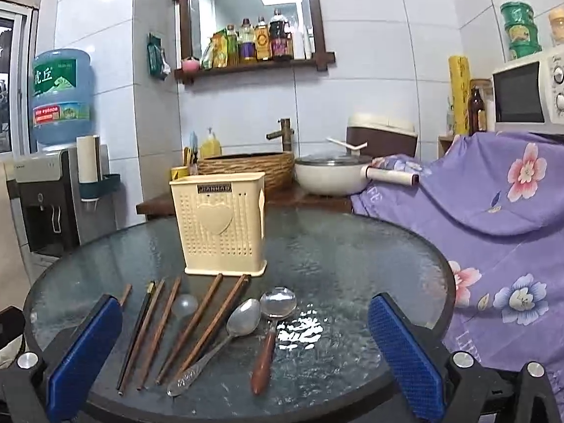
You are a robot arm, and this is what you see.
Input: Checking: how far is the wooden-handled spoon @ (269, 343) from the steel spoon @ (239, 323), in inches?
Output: 2.0 inches
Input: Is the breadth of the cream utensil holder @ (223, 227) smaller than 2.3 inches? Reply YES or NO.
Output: NO
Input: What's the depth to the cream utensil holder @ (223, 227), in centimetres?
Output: 46.5 centimetres
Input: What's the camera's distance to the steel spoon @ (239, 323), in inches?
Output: 13.0 inches
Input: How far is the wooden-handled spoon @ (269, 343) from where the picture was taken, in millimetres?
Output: 291 millimetres
